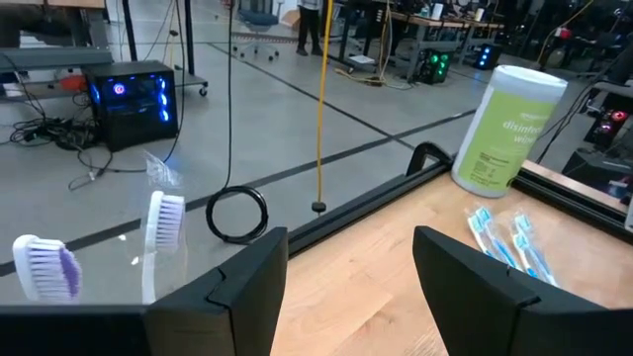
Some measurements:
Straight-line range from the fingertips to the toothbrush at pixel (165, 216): 4 in.
